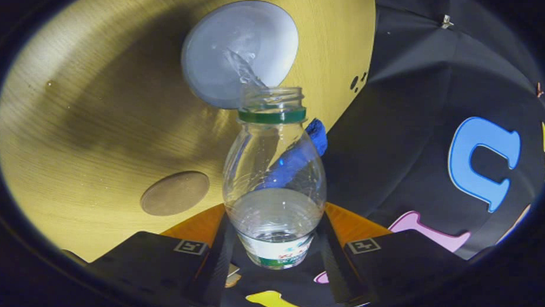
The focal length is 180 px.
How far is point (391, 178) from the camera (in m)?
0.379
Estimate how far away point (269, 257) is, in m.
0.107
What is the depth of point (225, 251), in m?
0.089
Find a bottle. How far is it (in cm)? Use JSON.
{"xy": [275, 175], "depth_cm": 9.1}
